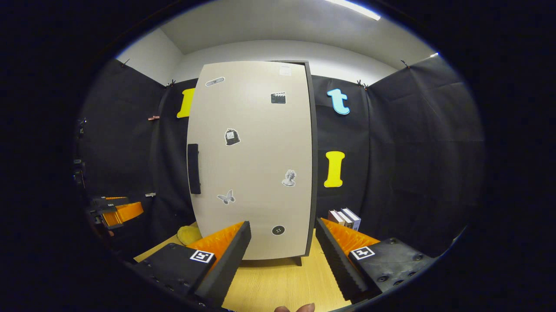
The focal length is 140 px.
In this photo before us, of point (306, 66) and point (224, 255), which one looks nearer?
point (224, 255)

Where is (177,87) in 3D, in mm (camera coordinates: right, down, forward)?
(-720, -575, 651)

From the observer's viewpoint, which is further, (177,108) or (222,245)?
(177,108)

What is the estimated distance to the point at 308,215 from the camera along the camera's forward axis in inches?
15.54

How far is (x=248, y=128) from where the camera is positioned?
0.312m

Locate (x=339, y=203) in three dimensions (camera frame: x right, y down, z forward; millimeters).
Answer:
(477, 402, 984)

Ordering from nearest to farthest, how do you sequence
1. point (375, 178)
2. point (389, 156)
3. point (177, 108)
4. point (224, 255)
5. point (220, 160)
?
point (224, 255), point (220, 160), point (177, 108), point (389, 156), point (375, 178)

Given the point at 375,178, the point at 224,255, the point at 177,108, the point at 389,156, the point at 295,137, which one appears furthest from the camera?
the point at 375,178

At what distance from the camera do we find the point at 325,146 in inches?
38.72

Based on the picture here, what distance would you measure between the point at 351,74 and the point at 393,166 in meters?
1.092

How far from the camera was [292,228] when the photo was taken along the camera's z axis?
38.4 centimetres

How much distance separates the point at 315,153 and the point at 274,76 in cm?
29.5

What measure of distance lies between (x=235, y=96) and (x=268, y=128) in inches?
5.17

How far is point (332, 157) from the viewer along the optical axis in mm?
986

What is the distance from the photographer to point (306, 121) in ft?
1.255

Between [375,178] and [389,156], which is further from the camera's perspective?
[375,178]

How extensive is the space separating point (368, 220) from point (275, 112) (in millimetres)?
1157

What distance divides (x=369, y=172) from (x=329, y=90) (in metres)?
0.850

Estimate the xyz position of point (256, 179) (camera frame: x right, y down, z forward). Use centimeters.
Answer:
(-5.3, 5.4, 31.8)

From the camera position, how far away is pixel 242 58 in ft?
2.806

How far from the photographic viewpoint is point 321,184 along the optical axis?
0.981 metres

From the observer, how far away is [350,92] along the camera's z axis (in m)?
1.008

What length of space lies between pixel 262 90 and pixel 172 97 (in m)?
0.786
